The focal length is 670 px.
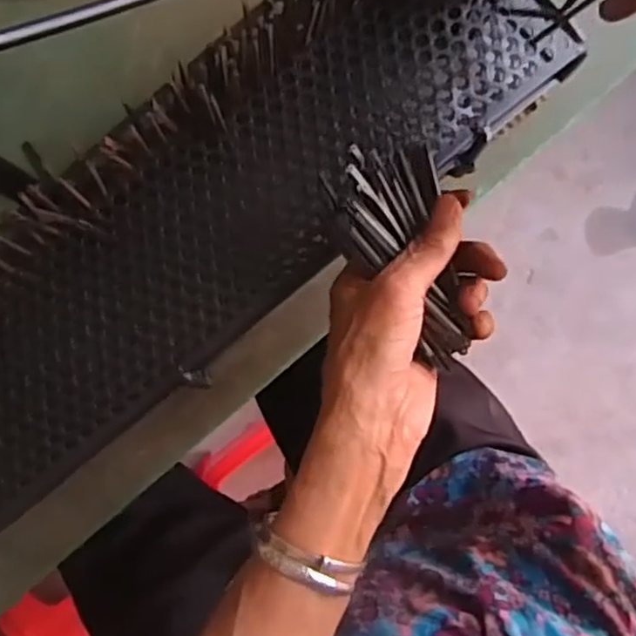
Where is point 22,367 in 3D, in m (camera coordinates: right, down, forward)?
(-0.179, 0.030, 0.385)

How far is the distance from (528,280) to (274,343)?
30.00 inches

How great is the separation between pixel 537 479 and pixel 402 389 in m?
0.20

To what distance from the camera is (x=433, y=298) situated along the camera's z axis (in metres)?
0.36

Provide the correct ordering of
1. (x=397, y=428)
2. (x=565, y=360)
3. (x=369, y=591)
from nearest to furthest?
(x=397, y=428) → (x=369, y=591) → (x=565, y=360)

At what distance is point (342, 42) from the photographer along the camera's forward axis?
39.7cm

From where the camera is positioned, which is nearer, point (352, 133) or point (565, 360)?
point (352, 133)

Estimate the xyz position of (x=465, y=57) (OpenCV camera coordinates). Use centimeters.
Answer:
(8.2, -14.9, 39.6)

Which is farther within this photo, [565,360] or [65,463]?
[565,360]

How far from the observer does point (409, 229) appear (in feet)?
1.18

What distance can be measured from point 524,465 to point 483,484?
0.03m

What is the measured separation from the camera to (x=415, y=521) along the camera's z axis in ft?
1.62

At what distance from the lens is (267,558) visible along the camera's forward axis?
0.33 meters

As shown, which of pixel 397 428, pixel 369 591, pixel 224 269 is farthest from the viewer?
pixel 369 591

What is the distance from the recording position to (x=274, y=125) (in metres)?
0.40

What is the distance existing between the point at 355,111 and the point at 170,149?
0.367 feet

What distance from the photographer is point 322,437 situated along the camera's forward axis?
324mm

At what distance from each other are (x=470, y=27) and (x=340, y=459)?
0.26 meters

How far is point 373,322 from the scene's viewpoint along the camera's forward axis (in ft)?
1.07

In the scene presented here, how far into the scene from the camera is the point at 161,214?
39.4cm

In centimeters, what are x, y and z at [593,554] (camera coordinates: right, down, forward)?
(16.9, 14.8, 44.2)

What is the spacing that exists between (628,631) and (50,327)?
0.38 metres

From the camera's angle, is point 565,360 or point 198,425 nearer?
point 198,425
